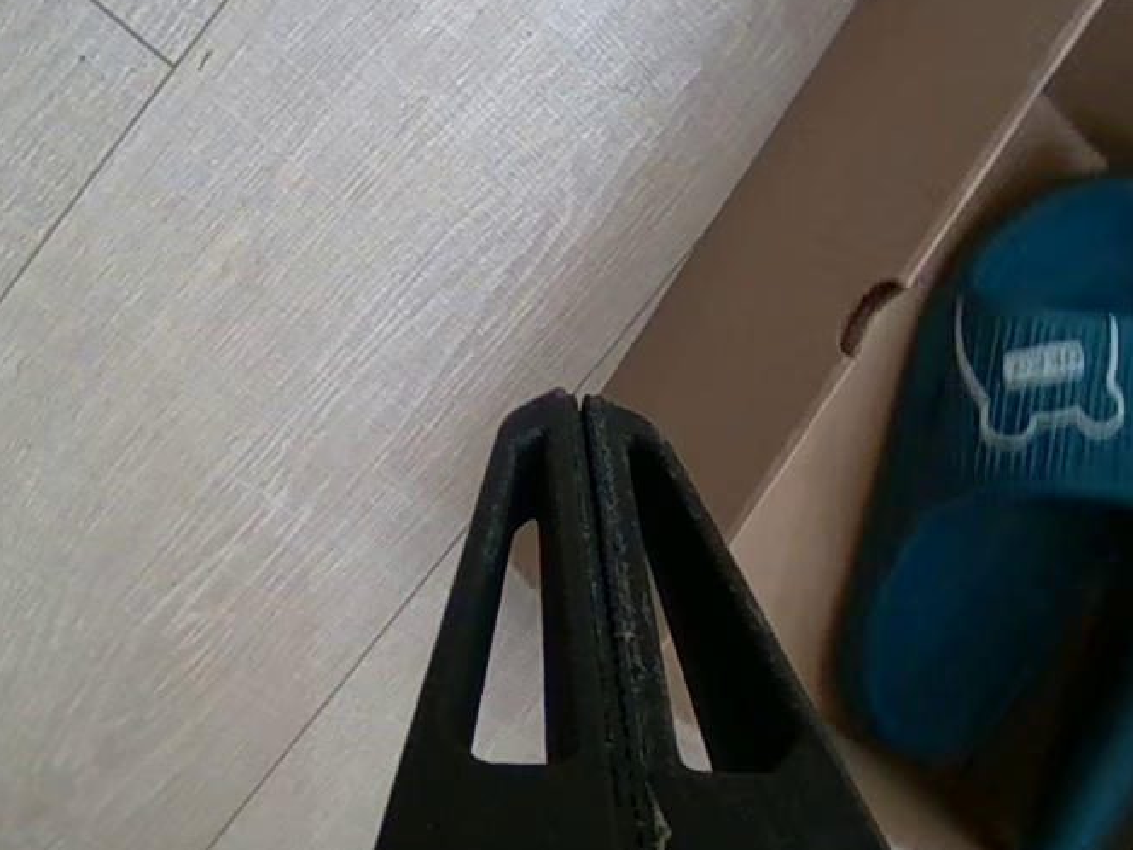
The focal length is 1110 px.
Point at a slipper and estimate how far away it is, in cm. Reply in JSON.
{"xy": [1062, 349], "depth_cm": 47.8}
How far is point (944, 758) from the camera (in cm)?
55.8
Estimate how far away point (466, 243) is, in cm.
41.0
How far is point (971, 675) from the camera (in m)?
0.54
